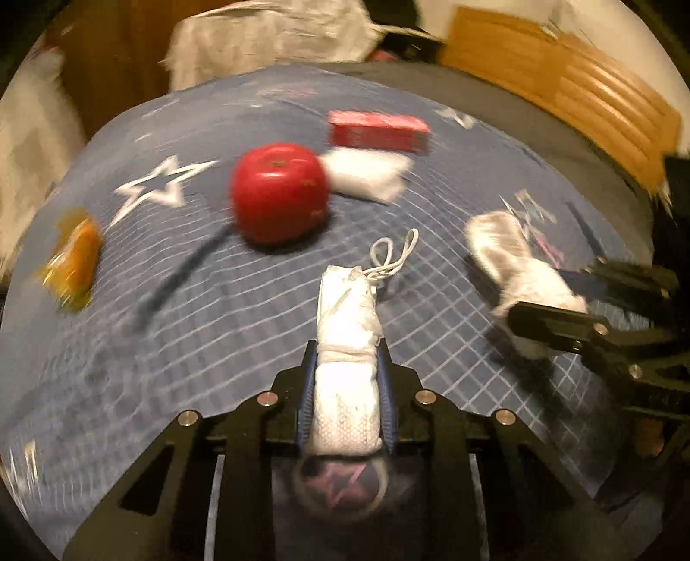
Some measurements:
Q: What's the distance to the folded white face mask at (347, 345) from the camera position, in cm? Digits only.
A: 9.8
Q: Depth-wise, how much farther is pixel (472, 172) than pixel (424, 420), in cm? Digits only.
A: 21.5
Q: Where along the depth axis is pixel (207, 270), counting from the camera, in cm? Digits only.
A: 16.2
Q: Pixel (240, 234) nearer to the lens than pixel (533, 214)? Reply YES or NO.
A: YES.
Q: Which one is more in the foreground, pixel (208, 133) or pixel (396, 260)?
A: pixel (396, 260)
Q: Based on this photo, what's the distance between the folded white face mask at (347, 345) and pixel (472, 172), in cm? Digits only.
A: 29.0
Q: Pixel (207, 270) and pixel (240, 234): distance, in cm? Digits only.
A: 3.8
